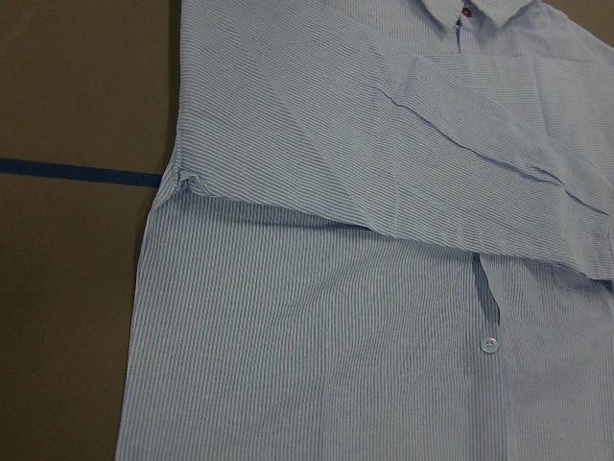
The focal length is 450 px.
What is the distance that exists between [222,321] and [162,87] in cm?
17.6

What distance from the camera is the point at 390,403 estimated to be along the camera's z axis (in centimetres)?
32.0

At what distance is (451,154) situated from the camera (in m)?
0.396

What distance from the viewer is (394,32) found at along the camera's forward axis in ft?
1.362

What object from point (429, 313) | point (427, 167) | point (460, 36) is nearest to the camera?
point (429, 313)

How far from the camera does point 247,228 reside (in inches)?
12.66

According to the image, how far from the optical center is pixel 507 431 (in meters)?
0.342

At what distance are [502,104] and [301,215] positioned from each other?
24.4 centimetres

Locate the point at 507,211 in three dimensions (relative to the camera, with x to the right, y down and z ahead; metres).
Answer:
(0.178, -0.019, 0.397)

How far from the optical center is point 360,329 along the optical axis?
1.070 feet

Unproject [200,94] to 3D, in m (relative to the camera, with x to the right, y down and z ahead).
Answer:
(-0.079, -0.103, 0.333)

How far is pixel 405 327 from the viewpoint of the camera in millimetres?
340

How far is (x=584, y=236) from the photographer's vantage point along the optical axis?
419 millimetres

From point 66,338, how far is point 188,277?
3.16 inches

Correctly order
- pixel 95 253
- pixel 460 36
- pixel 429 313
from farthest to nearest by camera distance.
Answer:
1. pixel 460 36
2. pixel 429 313
3. pixel 95 253

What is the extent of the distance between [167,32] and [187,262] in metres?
0.179

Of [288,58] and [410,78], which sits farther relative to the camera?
[410,78]

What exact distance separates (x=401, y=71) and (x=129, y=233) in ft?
0.892

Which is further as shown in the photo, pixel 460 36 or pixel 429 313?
pixel 460 36

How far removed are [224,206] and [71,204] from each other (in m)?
0.098

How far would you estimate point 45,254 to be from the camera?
0.277 m

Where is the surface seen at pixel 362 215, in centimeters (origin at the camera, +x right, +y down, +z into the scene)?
(4.2, -1.4, 34.7)

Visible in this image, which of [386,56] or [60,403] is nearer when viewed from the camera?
[60,403]
